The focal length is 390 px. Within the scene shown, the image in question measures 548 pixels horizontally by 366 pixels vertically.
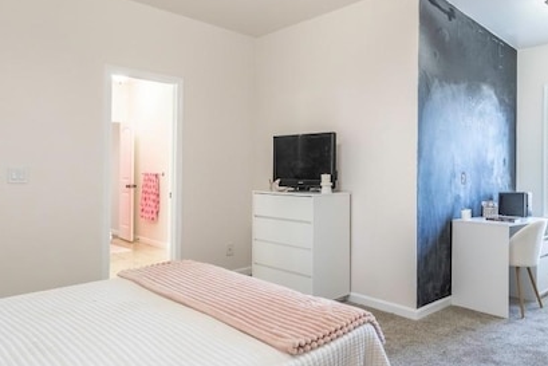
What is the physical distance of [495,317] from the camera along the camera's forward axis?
121 inches

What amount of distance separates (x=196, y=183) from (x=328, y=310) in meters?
2.81

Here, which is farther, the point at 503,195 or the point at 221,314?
the point at 503,195

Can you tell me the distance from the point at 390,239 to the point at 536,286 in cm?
148

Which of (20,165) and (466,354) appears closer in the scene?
(466,354)

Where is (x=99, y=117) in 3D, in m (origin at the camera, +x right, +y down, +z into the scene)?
(-1.45, -0.56, 3.53)

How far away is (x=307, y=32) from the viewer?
3924mm

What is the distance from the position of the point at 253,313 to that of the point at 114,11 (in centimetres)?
310

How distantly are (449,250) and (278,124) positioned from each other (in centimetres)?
216

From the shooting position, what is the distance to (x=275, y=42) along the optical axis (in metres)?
4.29

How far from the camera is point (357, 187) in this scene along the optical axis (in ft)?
11.5

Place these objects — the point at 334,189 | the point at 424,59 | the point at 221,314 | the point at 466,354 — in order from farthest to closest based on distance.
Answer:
the point at 334,189
the point at 424,59
the point at 466,354
the point at 221,314

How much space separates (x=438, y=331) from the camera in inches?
112

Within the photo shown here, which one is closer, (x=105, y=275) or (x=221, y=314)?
(x=221, y=314)

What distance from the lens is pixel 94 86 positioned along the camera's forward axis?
3.51 m

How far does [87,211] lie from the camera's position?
350 centimetres

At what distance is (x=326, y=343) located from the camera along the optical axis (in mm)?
1348

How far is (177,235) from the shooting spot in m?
3.99

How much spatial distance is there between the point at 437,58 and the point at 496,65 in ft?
4.29

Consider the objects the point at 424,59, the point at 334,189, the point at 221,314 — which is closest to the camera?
the point at 221,314

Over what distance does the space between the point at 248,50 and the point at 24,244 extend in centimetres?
282

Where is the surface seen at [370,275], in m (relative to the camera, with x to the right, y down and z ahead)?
(0.86, 0.81, 3.43)

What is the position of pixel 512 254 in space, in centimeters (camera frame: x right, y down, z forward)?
(201, 60, 312)
